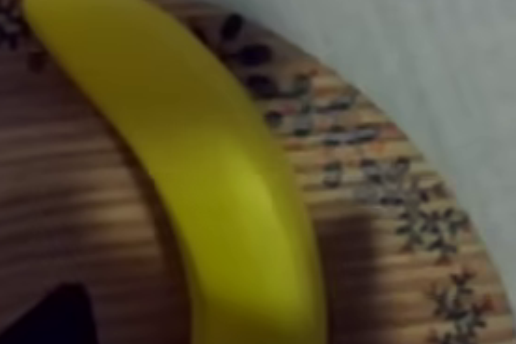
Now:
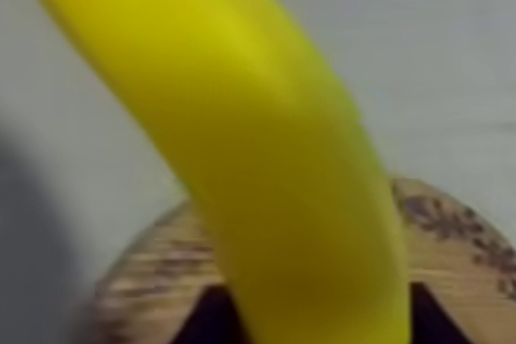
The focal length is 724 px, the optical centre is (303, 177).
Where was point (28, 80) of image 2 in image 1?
out of view
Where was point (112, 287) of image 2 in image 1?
out of view
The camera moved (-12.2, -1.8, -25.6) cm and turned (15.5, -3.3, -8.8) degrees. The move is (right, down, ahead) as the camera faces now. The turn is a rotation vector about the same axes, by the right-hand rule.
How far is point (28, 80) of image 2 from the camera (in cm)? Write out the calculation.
Match in image 1: out of view, so can't triangulate
Depth ≈ 43.8 cm
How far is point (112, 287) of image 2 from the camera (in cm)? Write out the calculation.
Match in image 1: out of view, so can't triangulate
Depth ≈ 41.5 cm
